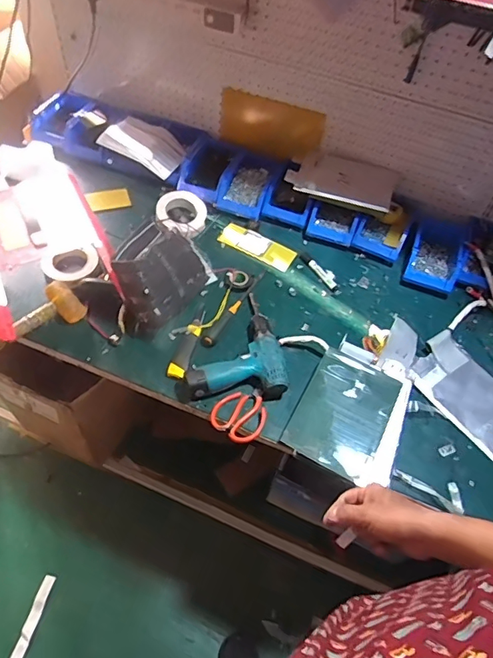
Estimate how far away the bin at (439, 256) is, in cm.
115.6
